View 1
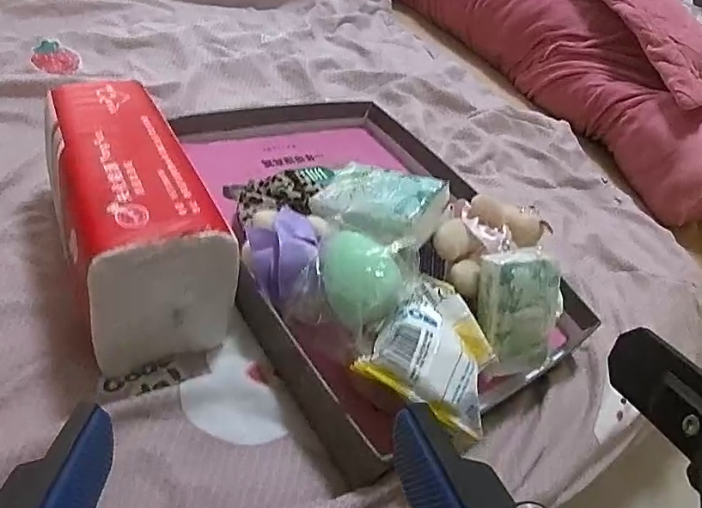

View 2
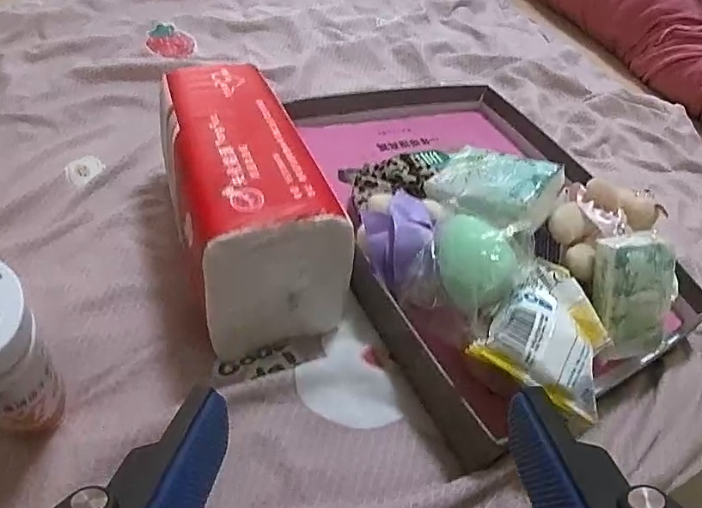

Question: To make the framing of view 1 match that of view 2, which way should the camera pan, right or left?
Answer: left

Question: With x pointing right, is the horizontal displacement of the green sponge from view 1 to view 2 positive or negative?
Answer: positive

